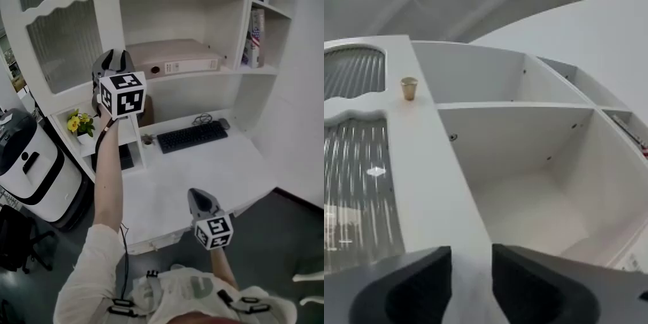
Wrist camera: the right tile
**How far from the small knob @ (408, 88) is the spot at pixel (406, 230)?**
13.5 cm

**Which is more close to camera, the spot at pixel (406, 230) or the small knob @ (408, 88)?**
the spot at pixel (406, 230)

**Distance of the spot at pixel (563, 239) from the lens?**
41.3 cm

